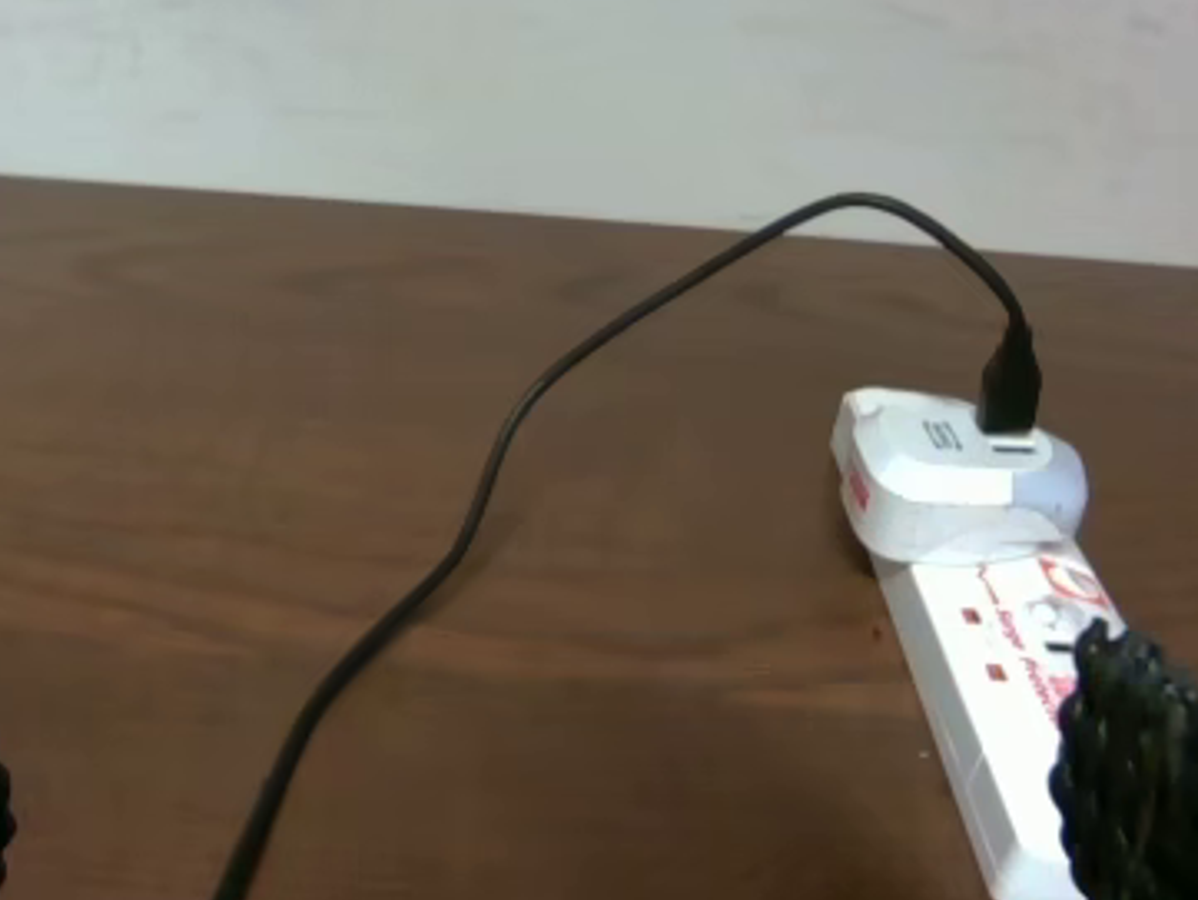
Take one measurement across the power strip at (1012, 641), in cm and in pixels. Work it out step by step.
Real size ~ 6.2 cm
Edges: (916, 678), (1109, 606)
Apparent size = sqrt((1109 - 916)**2 + (678 - 606)**2) = 206 px
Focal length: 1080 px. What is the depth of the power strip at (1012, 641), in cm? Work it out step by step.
Depth = focal length * real size / apparent size = 1080 * 6.2 / 206 = 32.5 cm
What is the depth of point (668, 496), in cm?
40.0
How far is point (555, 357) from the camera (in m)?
0.48
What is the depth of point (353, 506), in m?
0.39
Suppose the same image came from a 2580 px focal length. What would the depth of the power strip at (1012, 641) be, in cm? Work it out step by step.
Depth = focal length * real size / apparent size = 2580 * 6.2 / 206 = 77.7 cm
